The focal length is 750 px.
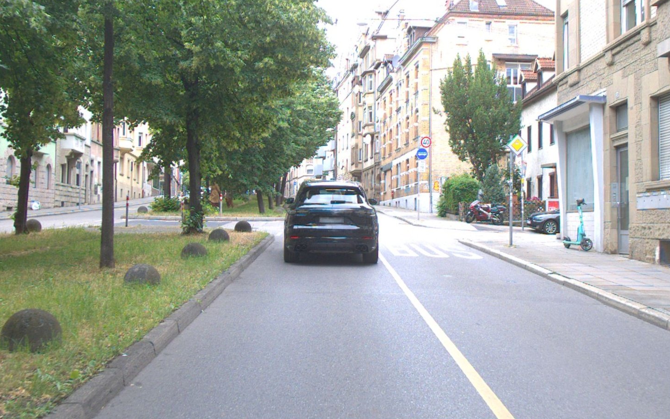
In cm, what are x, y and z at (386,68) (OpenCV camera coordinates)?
(490, -1270, 7020)

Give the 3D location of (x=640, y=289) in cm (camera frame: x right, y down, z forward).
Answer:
(468, 117, 1142)

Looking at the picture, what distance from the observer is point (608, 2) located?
58.0ft

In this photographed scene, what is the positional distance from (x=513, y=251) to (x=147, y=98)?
10.5m

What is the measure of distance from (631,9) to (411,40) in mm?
40879

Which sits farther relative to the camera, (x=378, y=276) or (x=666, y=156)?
(x=666, y=156)

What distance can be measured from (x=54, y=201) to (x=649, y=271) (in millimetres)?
43584

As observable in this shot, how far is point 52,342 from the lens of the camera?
6.07m

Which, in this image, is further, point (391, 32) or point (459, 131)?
point (391, 32)

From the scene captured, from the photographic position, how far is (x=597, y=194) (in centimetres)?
1841

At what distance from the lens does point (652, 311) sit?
32.0ft

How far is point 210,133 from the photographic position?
820 inches

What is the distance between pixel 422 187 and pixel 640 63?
37497 mm

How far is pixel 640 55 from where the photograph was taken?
52.6ft

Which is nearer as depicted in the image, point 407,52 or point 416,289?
point 416,289

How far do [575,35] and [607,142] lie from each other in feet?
11.7

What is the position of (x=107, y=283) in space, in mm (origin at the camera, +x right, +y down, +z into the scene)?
(-3064, 946, 10122)

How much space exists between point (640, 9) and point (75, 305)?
14400 millimetres

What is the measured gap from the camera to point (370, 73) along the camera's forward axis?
77.2 m

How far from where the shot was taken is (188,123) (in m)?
20.0

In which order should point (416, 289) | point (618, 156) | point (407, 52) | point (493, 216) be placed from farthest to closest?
1. point (407, 52)
2. point (493, 216)
3. point (618, 156)
4. point (416, 289)

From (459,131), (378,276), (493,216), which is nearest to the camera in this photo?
(378,276)

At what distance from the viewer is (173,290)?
9.76m
